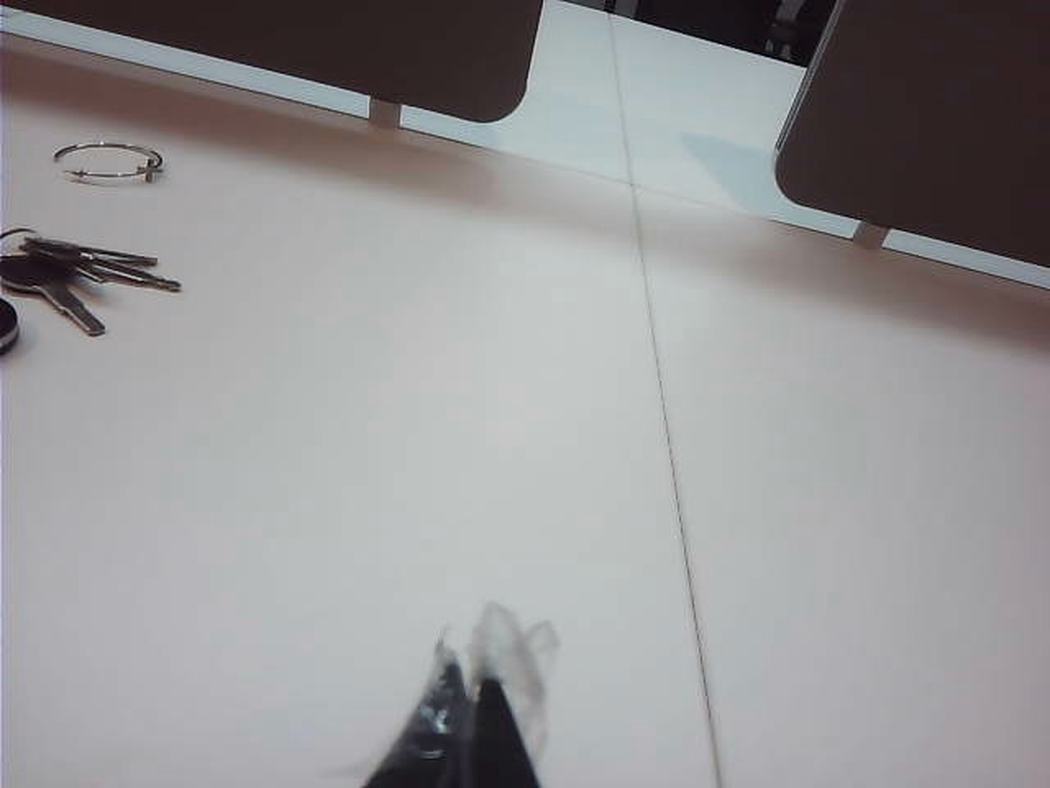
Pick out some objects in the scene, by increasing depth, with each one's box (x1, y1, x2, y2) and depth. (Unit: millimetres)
black round object: [0, 299, 18, 355], 294 mm
metal key: [0, 254, 105, 337], 328 mm
silver ring bracelet: [52, 141, 162, 182], 443 mm
dark desk divider panel: [13, 0, 541, 121], 534 mm
dark desk divider panel: [776, 0, 1050, 266], 543 mm

